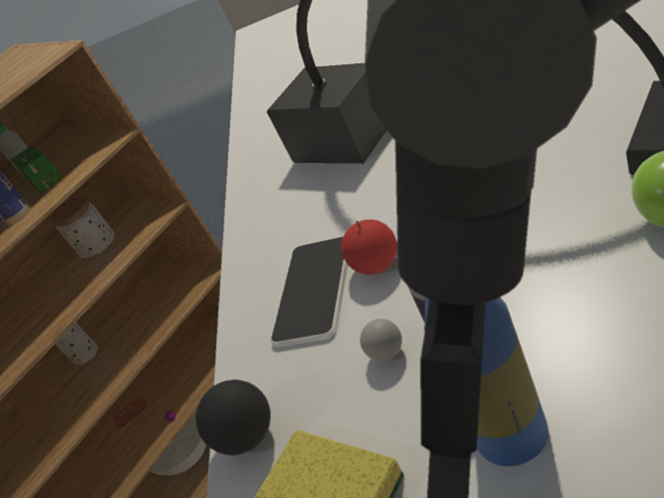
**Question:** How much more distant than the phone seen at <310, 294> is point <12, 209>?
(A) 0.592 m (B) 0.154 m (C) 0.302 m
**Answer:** A

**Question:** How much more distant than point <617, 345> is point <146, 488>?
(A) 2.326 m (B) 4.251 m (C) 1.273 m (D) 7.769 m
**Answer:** C

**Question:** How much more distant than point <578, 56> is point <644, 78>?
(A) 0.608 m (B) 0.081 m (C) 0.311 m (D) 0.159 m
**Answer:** A

